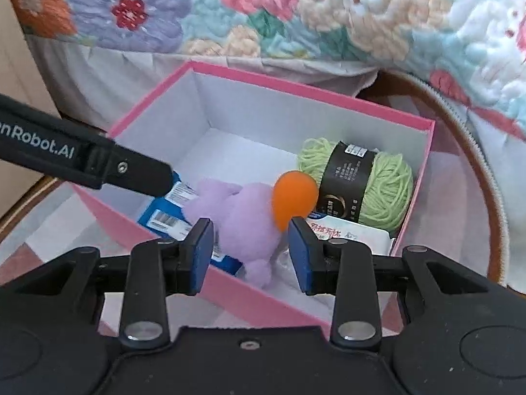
With the orange ball seen at (295, 192) as the reference, is the blue packet seen at (163, 216) to its left or right in the image?
left

For the pink box seen at (217, 122) to reach the location of the orange ball seen at (295, 192), what distances along the camera's left/right, up/down and forward/back are needed? Use meters.
right 0.082, down 0.070, back 0.170

The green yarn seen at (389, 186) is where the orange ball seen at (295, 192) has to end up. Which way does it move, left or right?
right

